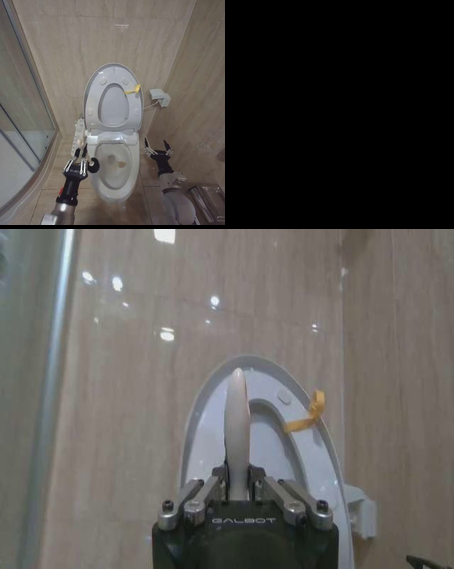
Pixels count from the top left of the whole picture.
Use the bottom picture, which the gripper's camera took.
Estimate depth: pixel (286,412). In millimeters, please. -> about 588 millimeters
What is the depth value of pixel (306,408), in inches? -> about 23.9 inches
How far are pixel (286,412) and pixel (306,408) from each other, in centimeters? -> about 6.2 centimeters
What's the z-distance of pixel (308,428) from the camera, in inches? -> about 22.8 inches
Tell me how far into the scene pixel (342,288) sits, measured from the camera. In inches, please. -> about 42.9 inches
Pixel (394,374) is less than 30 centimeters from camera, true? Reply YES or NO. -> NO
